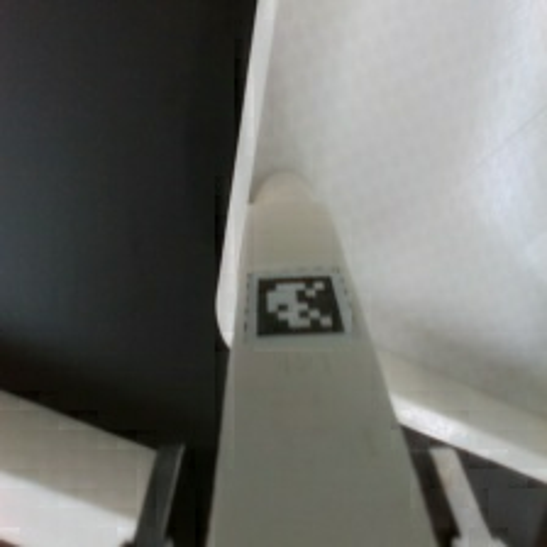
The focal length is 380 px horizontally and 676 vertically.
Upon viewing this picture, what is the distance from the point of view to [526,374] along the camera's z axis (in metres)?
0.196

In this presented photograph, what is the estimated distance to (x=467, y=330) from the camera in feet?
0.623

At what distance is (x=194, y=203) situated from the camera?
6.85 inches

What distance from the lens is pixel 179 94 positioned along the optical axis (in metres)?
0.165

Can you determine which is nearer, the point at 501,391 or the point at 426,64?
the point at 426,64

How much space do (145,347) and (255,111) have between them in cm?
9.0

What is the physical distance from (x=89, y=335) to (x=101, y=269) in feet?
0.067

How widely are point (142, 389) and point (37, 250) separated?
0.059m

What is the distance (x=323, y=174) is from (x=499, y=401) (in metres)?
0.115

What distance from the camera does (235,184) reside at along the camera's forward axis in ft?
0.476

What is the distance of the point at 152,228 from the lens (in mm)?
175

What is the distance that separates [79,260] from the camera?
177 mm

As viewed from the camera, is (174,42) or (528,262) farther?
(528,262)

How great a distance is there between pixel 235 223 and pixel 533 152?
0.135 m

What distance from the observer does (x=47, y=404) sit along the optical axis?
19.1cm

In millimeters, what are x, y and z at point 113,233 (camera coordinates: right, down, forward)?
(-74, -9, 175)

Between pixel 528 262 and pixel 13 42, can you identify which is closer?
pixel 13 42

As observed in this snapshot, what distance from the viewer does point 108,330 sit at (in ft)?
0.605

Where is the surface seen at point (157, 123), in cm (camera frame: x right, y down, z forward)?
(-5.2, -3.5, 16.7)

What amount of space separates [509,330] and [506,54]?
75mm

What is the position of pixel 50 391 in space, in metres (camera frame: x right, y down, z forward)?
(-0.111, 0.034, 0.189)
